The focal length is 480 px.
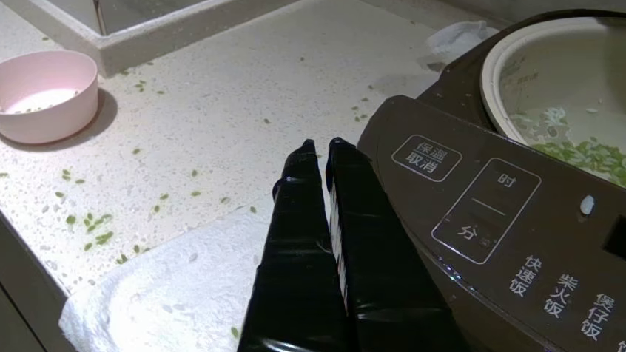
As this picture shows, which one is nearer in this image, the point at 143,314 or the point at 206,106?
the point at 143,314

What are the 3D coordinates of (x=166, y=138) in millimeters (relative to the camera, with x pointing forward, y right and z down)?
(425, -133, -34)

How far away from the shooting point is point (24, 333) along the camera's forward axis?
0.680 metres

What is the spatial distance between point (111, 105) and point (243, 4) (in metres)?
0.236

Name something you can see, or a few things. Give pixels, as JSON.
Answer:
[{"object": "dark rice cooker", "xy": [556, 263]}]

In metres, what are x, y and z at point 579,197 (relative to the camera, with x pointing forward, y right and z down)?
(0.168, 0.092, 0.007)

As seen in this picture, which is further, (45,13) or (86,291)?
(45,13)

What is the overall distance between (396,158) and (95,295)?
232 millimetres

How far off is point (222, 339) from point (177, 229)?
0.102m

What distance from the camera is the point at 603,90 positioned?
0.340m

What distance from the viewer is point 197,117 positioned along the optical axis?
0.446 m

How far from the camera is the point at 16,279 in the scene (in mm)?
612

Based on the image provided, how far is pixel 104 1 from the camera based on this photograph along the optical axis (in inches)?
19.72

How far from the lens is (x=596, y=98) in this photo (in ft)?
1.120

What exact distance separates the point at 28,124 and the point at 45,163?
38mm

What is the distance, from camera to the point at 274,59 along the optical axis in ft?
1.705

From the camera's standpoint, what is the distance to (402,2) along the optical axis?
64.2 cm

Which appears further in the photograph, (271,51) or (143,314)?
(271,51)
